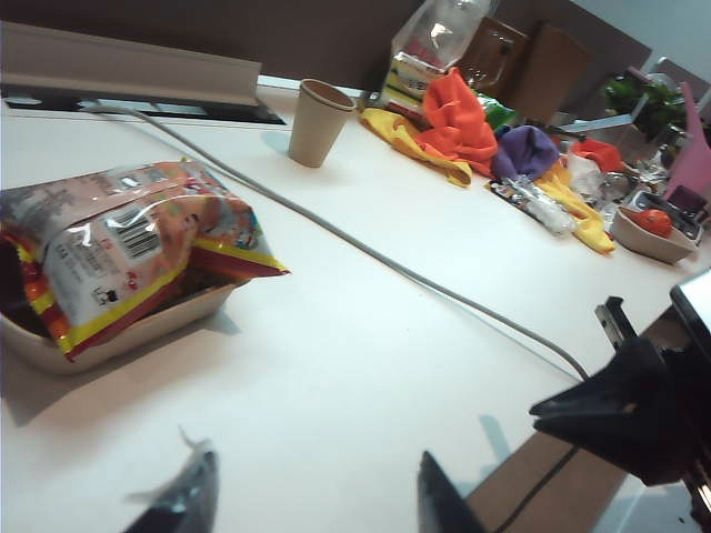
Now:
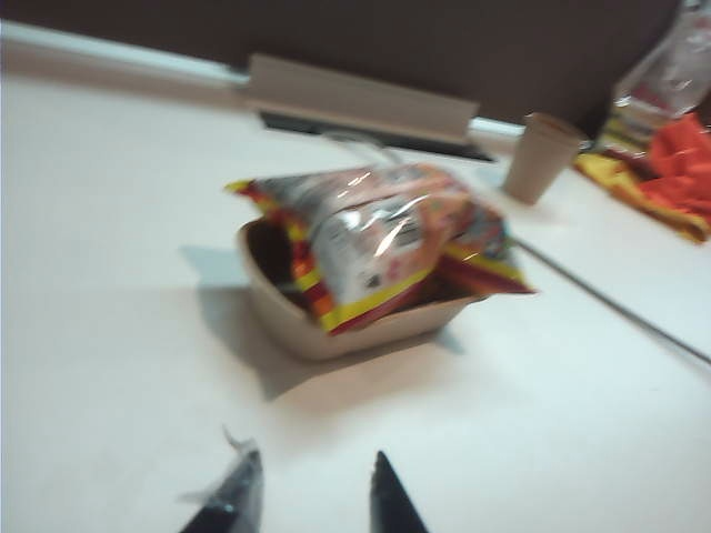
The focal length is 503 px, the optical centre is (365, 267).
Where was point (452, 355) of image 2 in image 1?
[226, 337]
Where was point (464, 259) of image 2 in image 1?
[218, 251]
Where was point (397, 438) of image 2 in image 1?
[165, 428]
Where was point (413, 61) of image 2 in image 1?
[183, 20]
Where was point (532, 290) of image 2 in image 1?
[285, 271]
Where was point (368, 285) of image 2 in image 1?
[103, 302]
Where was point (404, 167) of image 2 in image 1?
[143, 168]
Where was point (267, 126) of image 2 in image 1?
[9, 107]
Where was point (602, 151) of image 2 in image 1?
[385, 105]
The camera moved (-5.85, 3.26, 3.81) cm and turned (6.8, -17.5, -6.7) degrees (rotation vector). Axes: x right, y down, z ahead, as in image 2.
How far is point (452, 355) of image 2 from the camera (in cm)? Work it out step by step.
Match in image 1: (226, 337)
Lens distortion: small
Without the rotation = (226, 337) rotated by (-6.8, 17.5, 6.7) degrees = (371, 388)
Parallax in x = 371 - 452 = -81 px
Pixels from centre = 371 - 365 = 6 px
Depth = (focal length · move right - pixels from centre · move ahead) / parallax = (503 · (-5.85) - 6 · 3.81) / (-81) = (-2942.55 - 22.86) / (-81) = -2965.41 / (-81) = 36.6 cm
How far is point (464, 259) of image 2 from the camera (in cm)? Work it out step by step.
Match in image 1: (218, 251)
Lens distortion: small
Without the rotation = (218, 251) rotated by (-6.8, 17.5, 6.7) degrees = (375, 303)
Parallax in x = 375 - 464 = -89 px
Pixels from centre = 375 - 365 = 10 px
Depth = (focal length · move right - pixels from centre · move ahead) / parallax = (503 · (-5.85) - 10 · 3.81) / (-89) = (-2942.55 - 38.1) / (-89) = -2980.65 / (-89) = 33.5 cm
